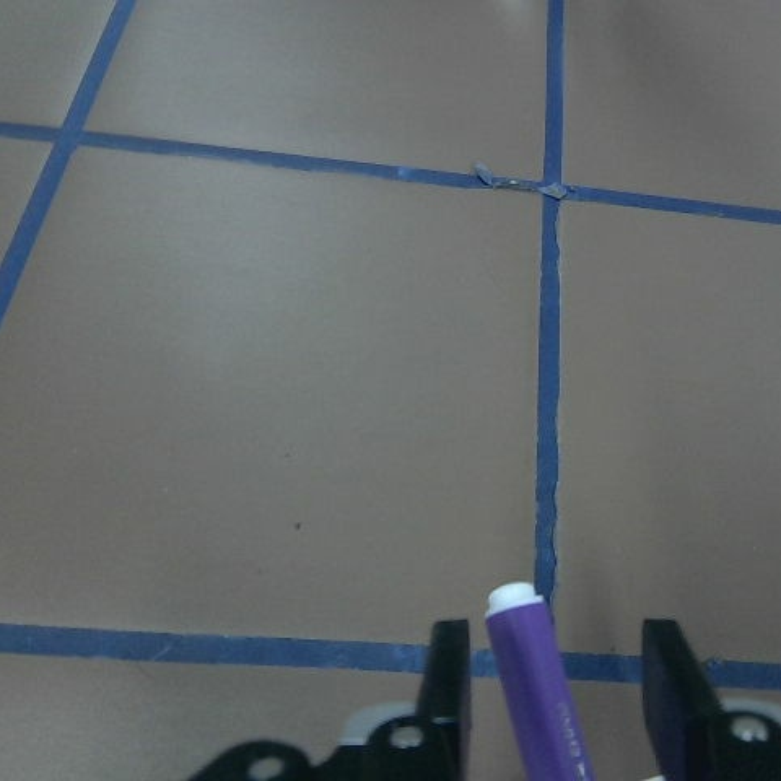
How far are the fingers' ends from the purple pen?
1.8 cm
